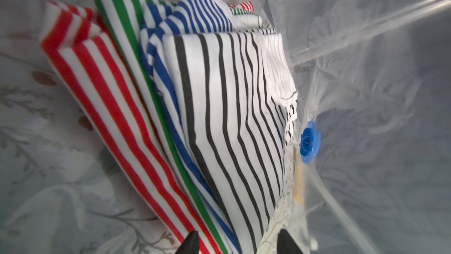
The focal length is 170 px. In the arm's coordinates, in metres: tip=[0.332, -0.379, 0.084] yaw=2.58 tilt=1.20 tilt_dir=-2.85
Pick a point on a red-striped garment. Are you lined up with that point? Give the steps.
Red-striped garment: at (80, 49)
Going straight down, the gripper lands at: (177, 231)
Offset right in the picture ≈ -0.077 m
Offset up in the picture ≈ 0.079 m
Picture right, in the arm's axes = (cos(yaw), sin(yaw)) = (cos(2.58), sin(2.58)) = (-0.846, 0.533)
Picture up, in the arm's axes = (-sin(yaw), cos(yaw)) = (-0.533, -0.846)
Move = offset right × picture right + offset up × picture up = -0.077 × (-0.846, 0.533) + 0.079 × (-0.533, -0.846) = (0.023, -0.108) m
New position = tip + move = (0.332, -0.379) + (0.023, -0.108) = (0.355, -0.487) m
Length of the move = √(0.023² + (-0.108)²) = 0.110 m
Lined up (within 0.02 m)? 0.110 ≥ 0.02, so no
